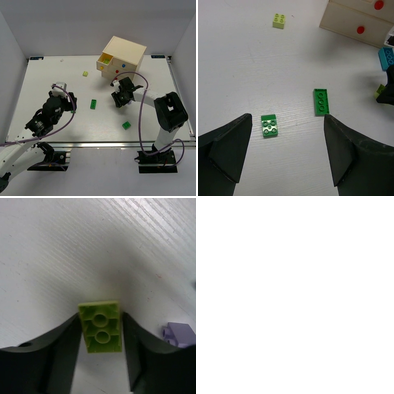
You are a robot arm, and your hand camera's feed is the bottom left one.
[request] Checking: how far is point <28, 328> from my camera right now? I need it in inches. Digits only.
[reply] 6.7
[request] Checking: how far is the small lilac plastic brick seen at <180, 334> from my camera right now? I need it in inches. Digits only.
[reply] 5.0
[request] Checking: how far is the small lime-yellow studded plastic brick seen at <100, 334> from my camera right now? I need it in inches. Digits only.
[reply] 5.5
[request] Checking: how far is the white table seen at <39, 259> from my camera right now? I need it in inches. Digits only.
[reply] 5.5
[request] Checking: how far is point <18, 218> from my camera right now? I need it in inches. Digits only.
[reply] 5.1
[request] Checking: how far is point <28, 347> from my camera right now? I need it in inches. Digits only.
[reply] 2.7
